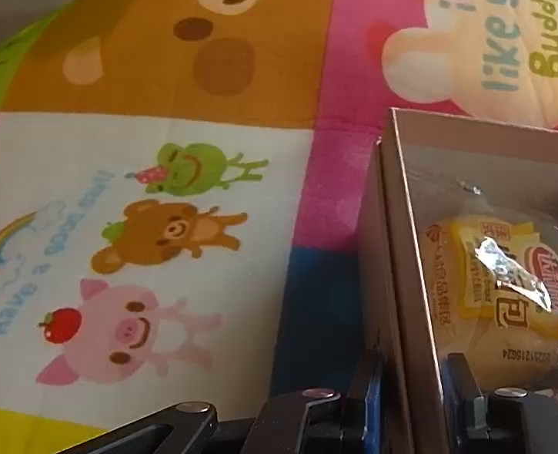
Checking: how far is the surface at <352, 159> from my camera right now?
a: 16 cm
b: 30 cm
b: 30 cm
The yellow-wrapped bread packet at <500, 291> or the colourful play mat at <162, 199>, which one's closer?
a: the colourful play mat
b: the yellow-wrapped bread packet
b: the yellow-wrapped bread packet
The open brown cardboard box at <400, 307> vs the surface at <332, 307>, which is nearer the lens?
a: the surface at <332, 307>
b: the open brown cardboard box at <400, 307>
b: the open brown cardboard box at <400, 307>
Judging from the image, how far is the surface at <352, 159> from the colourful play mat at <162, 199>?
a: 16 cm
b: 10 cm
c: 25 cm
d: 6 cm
b: 10 cm
